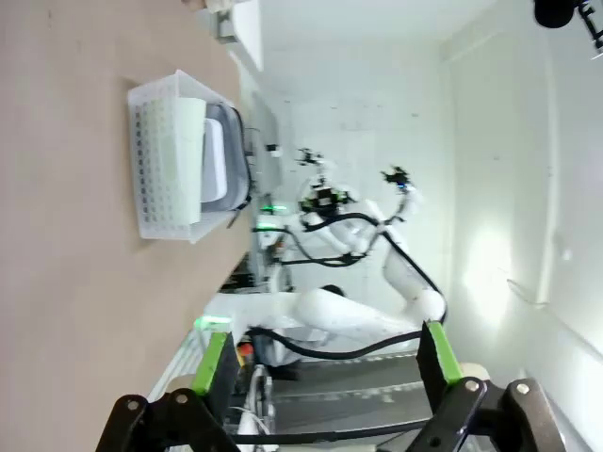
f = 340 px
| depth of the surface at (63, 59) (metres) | 0.2 |
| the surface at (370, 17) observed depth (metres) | 2.7 |
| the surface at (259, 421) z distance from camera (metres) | 1.1 |
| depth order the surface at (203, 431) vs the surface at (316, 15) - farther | surface at (316, 15) |
